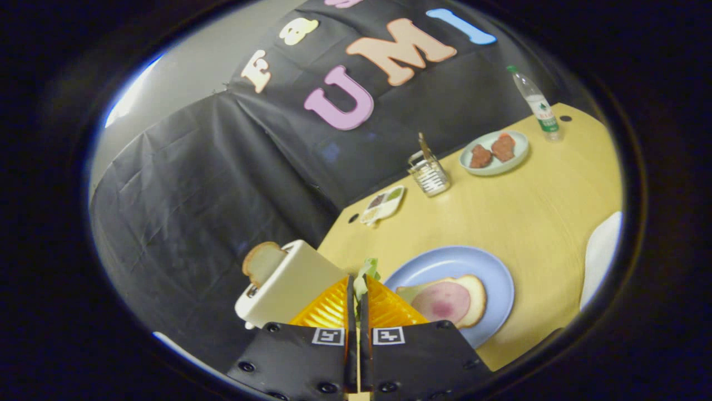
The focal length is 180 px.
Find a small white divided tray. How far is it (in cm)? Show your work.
Pixel: (382, 204)
Edges: (359, 220), (404, 193)
Apparent span = sqrt((404 - 359)^2 + (220 - 193)^2) = 52 px
Actual span: about 17.8 cm
Depth = focal length * actual span / apparent span = 180 * 17.8 / 52 = 61.6 cm
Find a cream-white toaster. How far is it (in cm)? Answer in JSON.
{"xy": [289, 284], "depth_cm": 24.6}
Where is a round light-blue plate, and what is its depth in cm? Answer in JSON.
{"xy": [489, 279], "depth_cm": 17.0}
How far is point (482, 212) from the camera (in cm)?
29.4
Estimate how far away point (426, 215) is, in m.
0.414
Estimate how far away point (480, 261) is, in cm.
20.1
